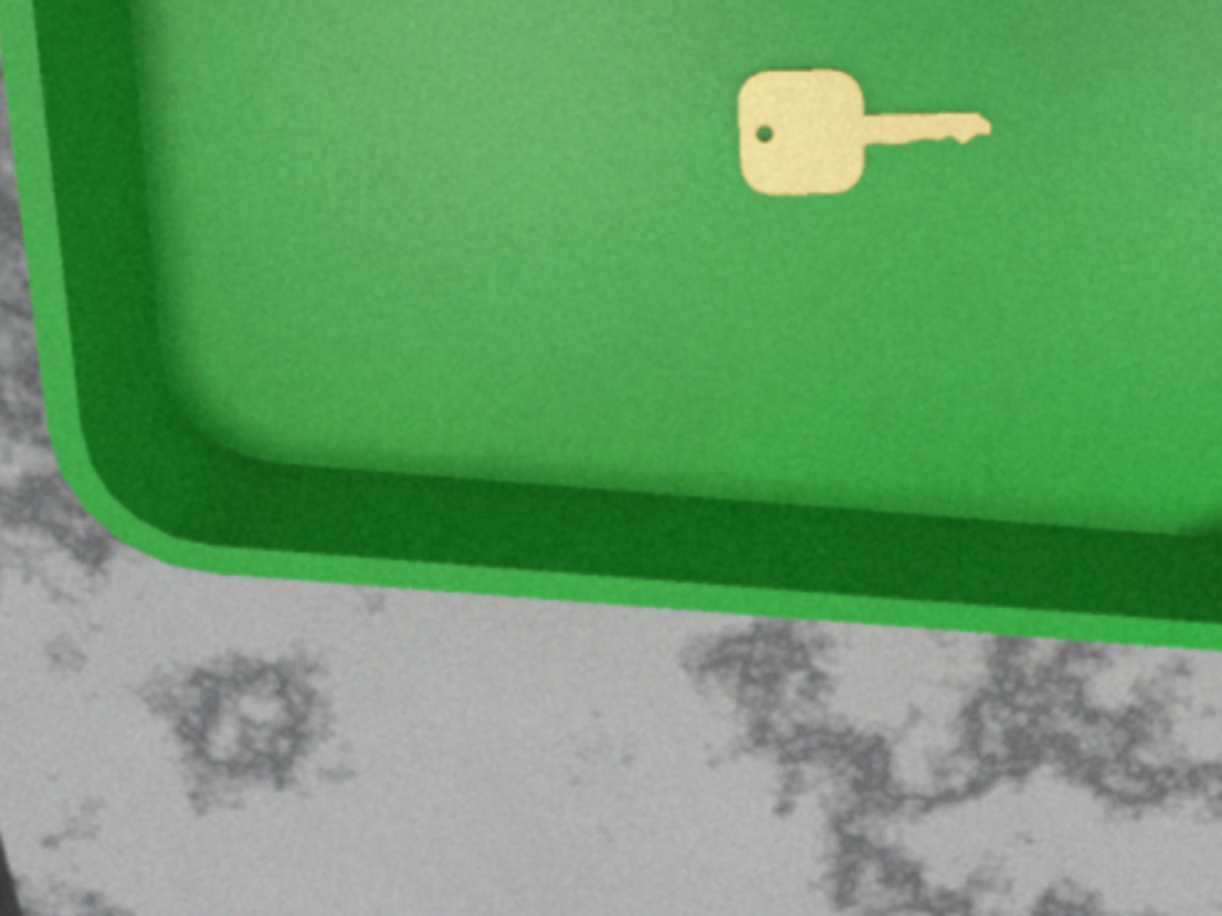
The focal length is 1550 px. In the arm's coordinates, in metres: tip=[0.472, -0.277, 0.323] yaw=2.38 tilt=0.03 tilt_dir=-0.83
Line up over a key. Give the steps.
Key: at (825, 129)
Where the gripper would land: (809, 121)
Offset right in the picture ≈ 0.003 m
Offset up in the picture ≈ -0.002 m
Picture right, in the arm's axes = (cos(yaw), sin(yaw)) = (cos(2.38), sin(2.38)) = (-0.724, 0.690)
Picture up, in the arm's axes = (-sin(yaw), cos(yaw)) = (-0.690, -0.724)
Move = offset right × picture right + offset up × picture up = 0.003 × (-0.724, 0.690) + (-0.002) × (-0.690, -0.724) = (-0.001, 0.004) m
New position = tip + move = (0.472, -0.277) + (-0.001, 0.004) = (0.471, -0.273) m
Distance to move = √((-0.001)² + 0.004²) = 0.004 m
Already lined up (within 0.02 m)? 0.004 < 0.02, so yes
